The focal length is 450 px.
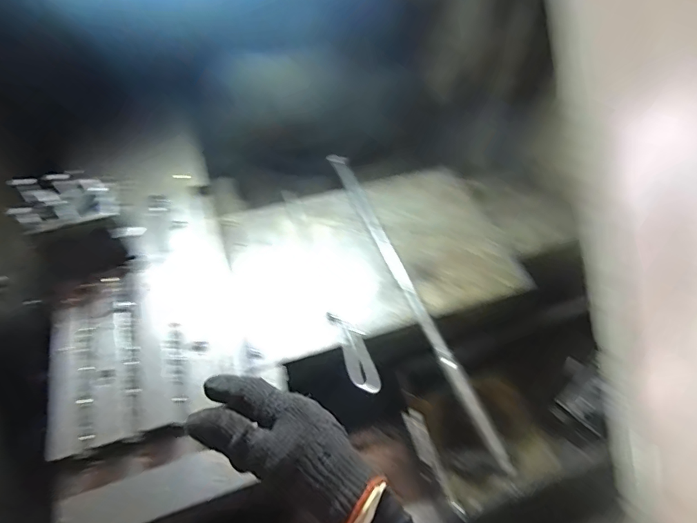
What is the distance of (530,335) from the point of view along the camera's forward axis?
743 millimetres

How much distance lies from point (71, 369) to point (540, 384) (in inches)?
26.49

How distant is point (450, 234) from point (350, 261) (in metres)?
0.18

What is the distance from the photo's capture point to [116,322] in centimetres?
56.0

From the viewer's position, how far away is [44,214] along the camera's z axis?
1.773ft

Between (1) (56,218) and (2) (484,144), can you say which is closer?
(1) (56,218)

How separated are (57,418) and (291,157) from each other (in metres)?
0.62

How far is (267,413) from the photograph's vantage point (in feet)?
1.17

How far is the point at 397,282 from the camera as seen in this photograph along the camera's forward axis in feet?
2.23

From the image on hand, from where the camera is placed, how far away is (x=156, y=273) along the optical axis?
600 millimetres

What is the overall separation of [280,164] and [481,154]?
47.4 cm

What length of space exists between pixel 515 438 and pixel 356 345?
0.34 meters

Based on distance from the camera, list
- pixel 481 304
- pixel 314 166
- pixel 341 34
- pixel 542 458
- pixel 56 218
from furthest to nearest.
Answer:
1. pixel 314 166
2. pixel 341 34
3. pixel 542 458
4. pixel 481 304
5. pixel 56 218

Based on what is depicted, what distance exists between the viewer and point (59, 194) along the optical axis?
1.866ft

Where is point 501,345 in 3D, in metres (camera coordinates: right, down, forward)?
(0.255, 0.139, 0.753)

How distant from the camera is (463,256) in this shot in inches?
28.62

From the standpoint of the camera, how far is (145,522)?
452 mm

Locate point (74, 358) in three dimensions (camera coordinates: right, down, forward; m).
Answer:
(-0.318, 0.113, 0.536)

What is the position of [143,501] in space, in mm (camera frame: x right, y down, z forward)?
(-204, 239, 461)

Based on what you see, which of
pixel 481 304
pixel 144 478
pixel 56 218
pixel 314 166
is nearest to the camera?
pixel 144 478

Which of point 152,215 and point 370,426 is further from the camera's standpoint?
point 370,426

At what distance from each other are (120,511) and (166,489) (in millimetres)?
43
